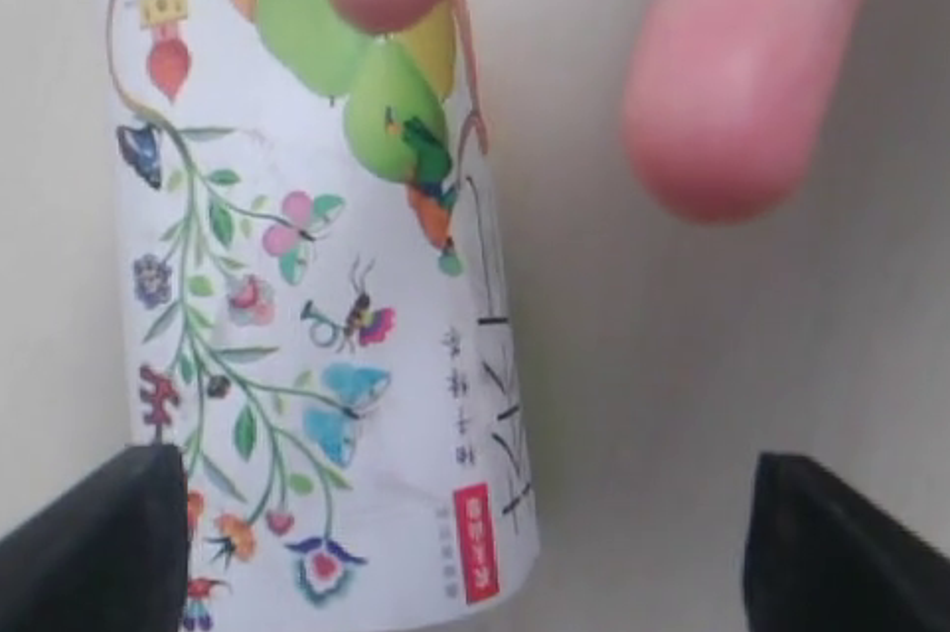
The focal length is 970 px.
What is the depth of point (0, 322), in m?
0.228
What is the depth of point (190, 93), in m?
0.151
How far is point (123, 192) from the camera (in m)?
0.157
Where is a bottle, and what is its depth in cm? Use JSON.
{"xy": [336, 344], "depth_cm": 14.4}
